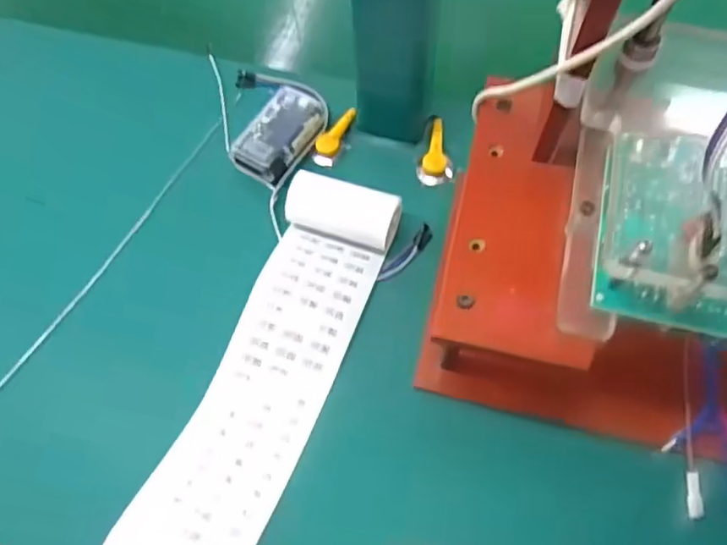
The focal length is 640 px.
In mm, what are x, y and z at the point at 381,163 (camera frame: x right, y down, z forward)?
(12, -75, 437)

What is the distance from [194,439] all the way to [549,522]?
200mm

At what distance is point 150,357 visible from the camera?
44.5cm

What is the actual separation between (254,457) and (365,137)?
22.5cm

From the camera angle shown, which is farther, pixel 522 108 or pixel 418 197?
pixel 418 197

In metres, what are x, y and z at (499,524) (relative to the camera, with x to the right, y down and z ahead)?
(0.075, 0.139, 0.351)

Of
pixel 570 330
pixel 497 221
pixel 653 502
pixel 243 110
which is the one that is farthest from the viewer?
pixel 243 110

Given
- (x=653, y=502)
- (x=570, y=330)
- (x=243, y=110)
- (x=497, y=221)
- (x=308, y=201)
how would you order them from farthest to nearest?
1. (x=243, y=110)
2. (x=308, y=201)
3. (x=653, y=502)
4. (x=497, y=221)
5. (x=570, y=330)

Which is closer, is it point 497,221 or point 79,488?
point 497,221

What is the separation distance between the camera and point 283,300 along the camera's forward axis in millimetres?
382

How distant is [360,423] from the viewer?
35.9 centimetres

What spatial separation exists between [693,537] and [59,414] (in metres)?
0.37

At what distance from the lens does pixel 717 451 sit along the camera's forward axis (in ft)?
1.09

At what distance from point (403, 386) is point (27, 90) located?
102.5 cm

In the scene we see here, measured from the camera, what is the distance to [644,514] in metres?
0.34

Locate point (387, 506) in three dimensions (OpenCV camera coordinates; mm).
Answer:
(13, 129, 352)

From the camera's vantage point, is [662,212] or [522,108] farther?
[522,108]

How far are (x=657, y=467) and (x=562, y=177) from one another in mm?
164

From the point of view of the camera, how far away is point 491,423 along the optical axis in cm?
36.3

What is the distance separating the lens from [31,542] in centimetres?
37.2

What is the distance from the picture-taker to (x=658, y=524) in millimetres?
334

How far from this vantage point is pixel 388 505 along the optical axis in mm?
352

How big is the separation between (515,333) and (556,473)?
117 mm
